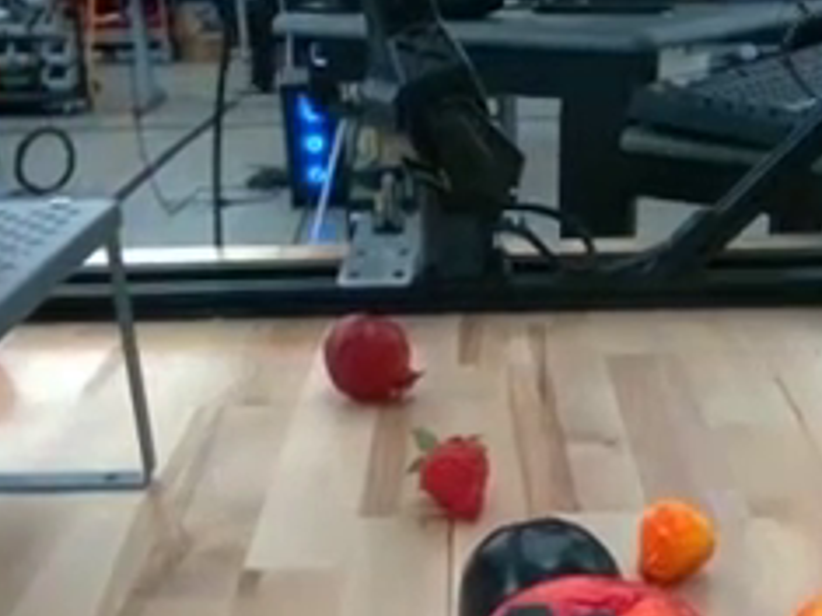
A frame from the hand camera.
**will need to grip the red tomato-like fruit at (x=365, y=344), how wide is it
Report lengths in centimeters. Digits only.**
5.1

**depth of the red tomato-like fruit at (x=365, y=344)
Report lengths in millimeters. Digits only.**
651

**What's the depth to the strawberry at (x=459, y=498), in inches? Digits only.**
21.5

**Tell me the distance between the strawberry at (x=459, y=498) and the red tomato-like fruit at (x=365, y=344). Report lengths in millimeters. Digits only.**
146

